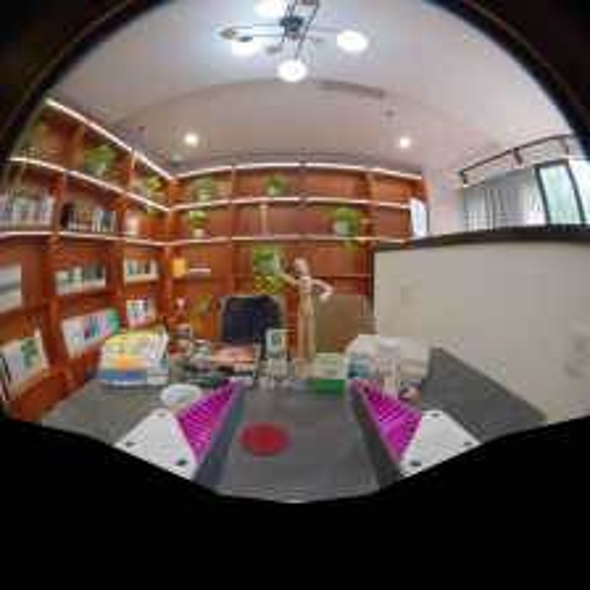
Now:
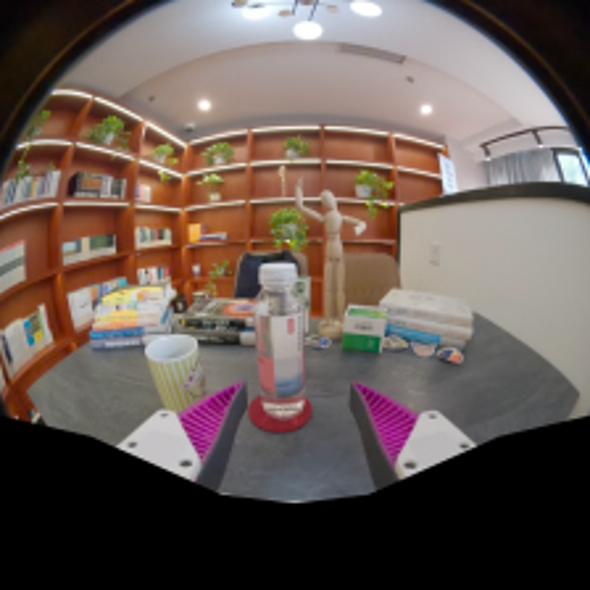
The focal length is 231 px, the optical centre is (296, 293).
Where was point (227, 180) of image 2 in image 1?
[211, 216]
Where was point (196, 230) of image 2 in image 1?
[180, 264]
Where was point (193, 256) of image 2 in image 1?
[178, 290]
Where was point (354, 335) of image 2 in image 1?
[322, 379]
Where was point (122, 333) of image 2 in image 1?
[127, 374]
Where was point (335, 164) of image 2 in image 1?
[315, 201]
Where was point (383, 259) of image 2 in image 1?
[356, 299]
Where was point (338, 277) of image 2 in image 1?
[309, 331]
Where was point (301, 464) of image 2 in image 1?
[281, 475]
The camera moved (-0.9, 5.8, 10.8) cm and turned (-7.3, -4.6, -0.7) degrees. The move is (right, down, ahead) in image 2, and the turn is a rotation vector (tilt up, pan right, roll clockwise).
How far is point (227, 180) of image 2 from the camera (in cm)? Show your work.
In image 1: (211, 216)
Lens distortion: too large to triangulate
Depth ≈ 246.1 cm
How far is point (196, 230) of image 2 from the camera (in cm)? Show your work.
In image 1: (180, 264)
Lens distortion: too large to triangulate
Depth ≈ 250.4 cm
